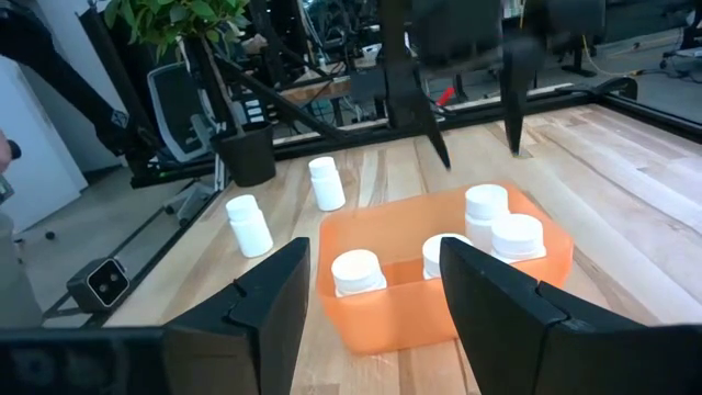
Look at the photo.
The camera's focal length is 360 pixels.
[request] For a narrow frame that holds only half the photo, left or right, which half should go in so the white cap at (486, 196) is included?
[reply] Right.
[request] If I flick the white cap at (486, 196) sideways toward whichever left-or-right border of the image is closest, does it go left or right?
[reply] Right.
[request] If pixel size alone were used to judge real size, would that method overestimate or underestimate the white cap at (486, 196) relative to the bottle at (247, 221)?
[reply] Overestimate.
